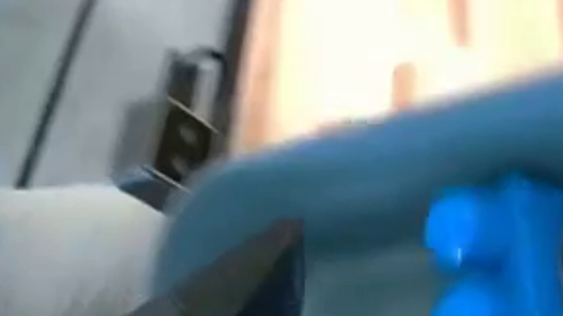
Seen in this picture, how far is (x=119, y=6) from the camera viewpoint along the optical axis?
2265 millimetres

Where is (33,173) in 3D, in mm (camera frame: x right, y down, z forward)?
(-738, 44, 2032)

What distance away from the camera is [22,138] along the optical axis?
216.9cm

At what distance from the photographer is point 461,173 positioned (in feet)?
0.717

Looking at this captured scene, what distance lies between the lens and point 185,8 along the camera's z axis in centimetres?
203.7

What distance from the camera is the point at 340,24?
0.358m

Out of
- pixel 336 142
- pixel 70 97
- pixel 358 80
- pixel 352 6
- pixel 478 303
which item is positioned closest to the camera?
pixel 478 303

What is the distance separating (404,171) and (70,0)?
8.190ft

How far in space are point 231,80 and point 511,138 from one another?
8.44 inches

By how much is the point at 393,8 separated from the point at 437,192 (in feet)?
0.480

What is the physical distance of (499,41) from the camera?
290mm

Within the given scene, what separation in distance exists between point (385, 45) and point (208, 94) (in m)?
0.105

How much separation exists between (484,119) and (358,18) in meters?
0.172

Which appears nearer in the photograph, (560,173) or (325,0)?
(560,173)

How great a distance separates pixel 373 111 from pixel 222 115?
0.094 meters

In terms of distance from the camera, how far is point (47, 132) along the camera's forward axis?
6.905 feet

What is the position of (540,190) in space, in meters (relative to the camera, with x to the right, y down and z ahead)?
(0.090, 0.012, 0.206)

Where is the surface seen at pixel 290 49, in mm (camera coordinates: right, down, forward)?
(7, -64, 370)

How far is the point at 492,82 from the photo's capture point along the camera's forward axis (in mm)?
282

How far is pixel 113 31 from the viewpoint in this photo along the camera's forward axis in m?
2.194

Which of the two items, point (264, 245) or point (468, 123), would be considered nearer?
point (264, 245)

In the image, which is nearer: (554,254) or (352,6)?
(554,254)

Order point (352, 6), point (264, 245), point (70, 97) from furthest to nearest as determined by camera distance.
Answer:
point (70, 97) > point (352, 6) > point (264, 245)
